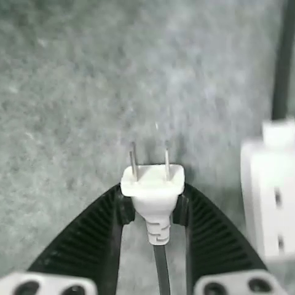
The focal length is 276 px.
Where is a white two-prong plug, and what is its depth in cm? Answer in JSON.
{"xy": [152, 183], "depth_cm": 10.8}
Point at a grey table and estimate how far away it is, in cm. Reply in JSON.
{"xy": [37, 91], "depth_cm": 10.5}
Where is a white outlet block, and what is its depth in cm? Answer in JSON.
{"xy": [287, 195], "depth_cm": 10.3}
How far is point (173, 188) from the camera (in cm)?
10.7
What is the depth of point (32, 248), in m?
0.141
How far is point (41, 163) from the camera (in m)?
0.119
